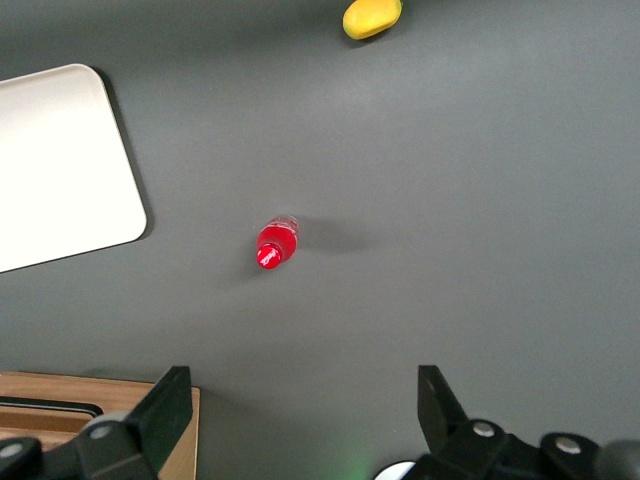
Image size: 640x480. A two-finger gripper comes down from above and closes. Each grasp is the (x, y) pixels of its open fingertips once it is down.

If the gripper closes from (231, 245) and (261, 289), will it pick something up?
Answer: No

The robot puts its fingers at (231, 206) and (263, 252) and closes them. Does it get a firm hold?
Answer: No

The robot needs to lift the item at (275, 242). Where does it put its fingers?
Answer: [[268, 220], [281, 280]]

